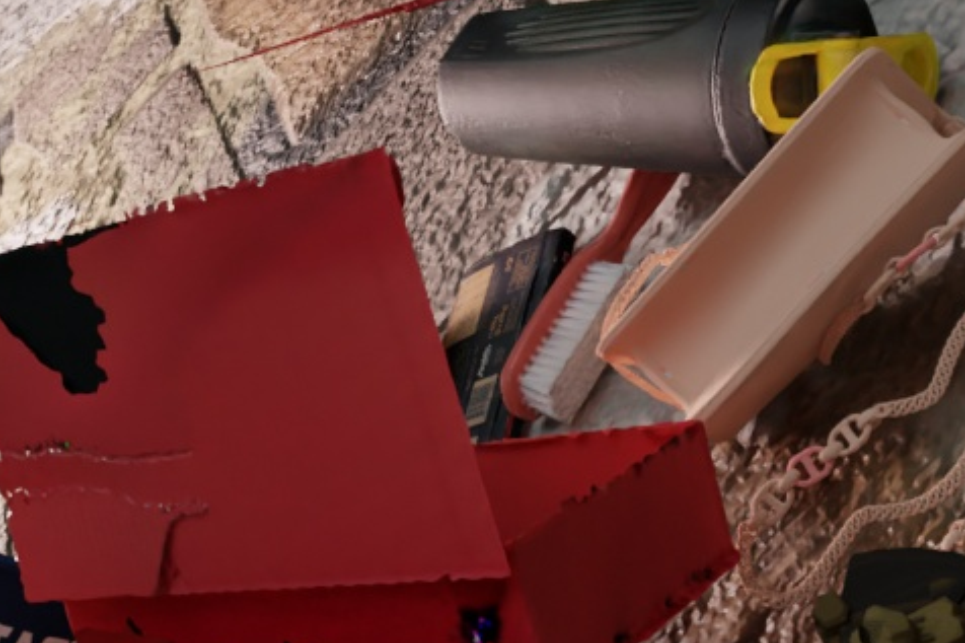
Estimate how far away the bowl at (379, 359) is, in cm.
93.6
